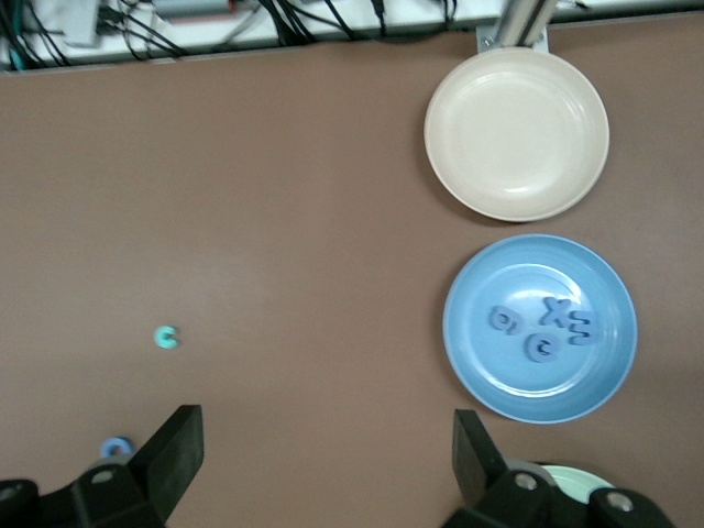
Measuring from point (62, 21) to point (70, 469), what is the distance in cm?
54.8

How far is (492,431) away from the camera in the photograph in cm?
45.3

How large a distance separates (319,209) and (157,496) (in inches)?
15.72

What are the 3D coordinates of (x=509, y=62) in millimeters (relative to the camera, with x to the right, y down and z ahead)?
(176, -236, 483)

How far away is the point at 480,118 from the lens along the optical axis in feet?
1.59

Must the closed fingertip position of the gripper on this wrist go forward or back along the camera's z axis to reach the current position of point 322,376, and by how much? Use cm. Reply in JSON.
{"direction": "forward", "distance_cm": 30.9}

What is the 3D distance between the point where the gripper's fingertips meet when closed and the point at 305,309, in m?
0.32

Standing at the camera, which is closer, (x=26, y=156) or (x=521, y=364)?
(x=521, y=364)

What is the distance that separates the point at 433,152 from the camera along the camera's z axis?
0.48 meters

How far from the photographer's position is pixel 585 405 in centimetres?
43.2

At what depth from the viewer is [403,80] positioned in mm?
500

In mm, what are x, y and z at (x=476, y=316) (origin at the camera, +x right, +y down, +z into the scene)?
(132, 52, 462)

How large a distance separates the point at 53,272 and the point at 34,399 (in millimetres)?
151

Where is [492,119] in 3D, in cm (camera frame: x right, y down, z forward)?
(15.6, -17.1, 48.5)

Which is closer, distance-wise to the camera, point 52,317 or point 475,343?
point 475,343

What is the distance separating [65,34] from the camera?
0.53 m

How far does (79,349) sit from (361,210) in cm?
36.9

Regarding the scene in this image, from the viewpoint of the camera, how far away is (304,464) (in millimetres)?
465

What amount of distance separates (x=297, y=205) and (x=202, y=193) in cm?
11.6

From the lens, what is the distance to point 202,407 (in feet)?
1.57

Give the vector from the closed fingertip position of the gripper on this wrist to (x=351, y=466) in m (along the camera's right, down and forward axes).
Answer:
(0.006, 0.153, 0.297)

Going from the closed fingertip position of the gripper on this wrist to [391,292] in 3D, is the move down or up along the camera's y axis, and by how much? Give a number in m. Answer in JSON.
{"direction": "up", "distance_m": 0.036}

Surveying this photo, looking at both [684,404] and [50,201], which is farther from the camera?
[50,201]

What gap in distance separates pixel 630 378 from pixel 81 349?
2.022ft

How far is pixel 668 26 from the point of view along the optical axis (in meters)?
0.48
